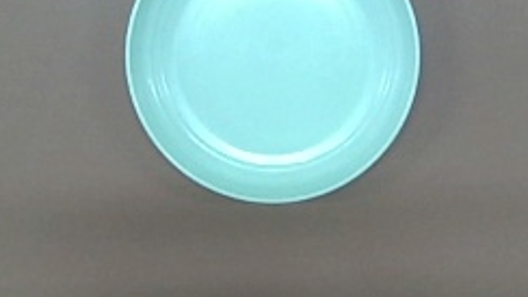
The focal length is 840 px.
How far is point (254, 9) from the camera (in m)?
0.575
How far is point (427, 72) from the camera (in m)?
0.587
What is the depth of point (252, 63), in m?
0.579
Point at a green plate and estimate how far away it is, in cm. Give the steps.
Position in the image: (271, 53)
Endpoints: (126, 56), (418, 56)
Apparent size = 418 - 126 = 292 px
Real size ≈ 19.6 cm
Depth = focal length × real size / apparent size = 840 × 19.6 / 292 = 56.4 cm
